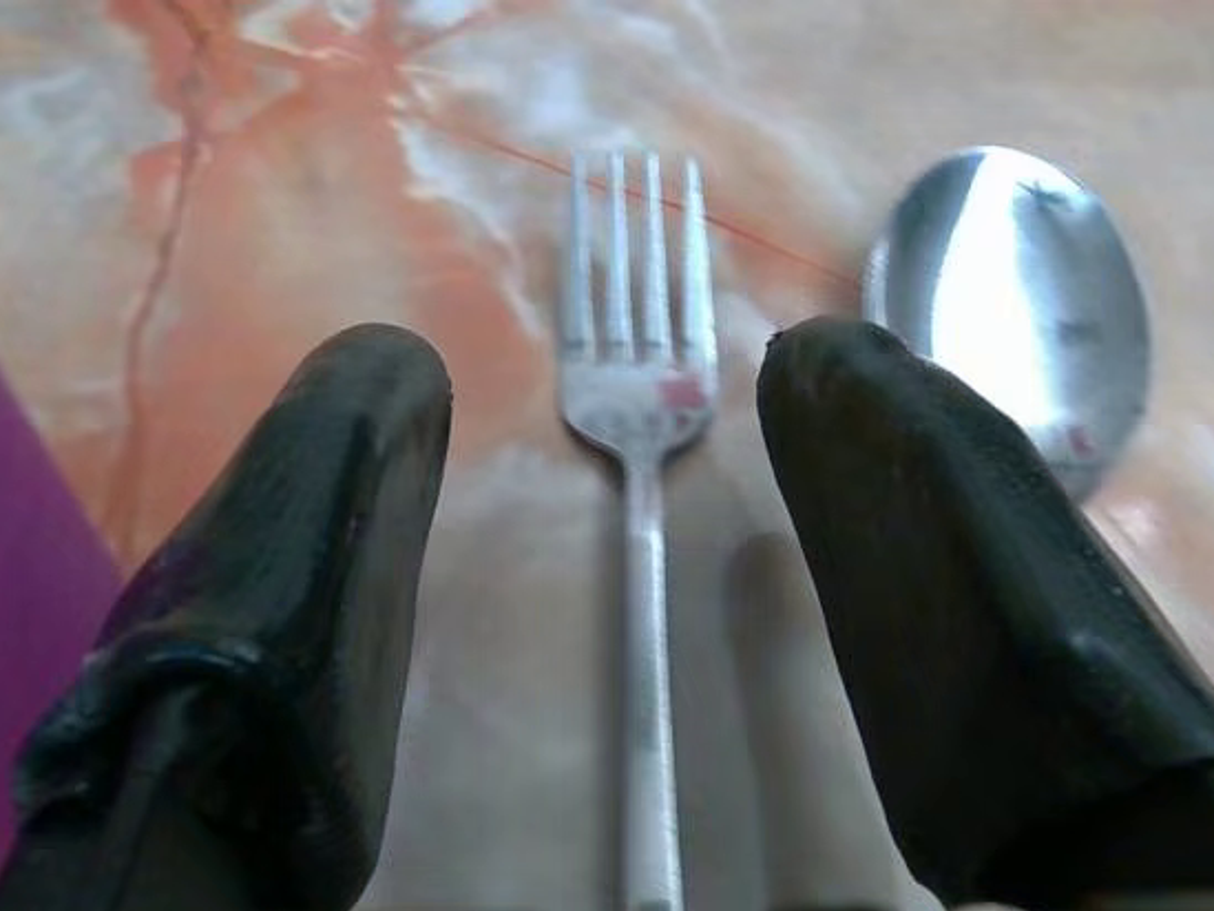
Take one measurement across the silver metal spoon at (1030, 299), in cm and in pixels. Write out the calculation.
Physical span ≈ 4.3 cm
Endpoints: (907, 193), (1146, 400)
Span in the image = √((1146 - 907)² + (400 - 193)²) = 316 px
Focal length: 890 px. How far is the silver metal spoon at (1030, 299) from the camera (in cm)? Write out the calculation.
Depth = focal length × physical span / span in the image = 890 × 4.3 / 316 = 12.1 cm
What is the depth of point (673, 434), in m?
0.123
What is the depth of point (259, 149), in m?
0.175
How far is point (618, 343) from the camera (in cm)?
13.5
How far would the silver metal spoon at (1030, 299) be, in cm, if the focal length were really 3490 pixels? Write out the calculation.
Depth = focal length × physical span / span in the image = 3490 × 4.3 / 316 = 47.5 cm
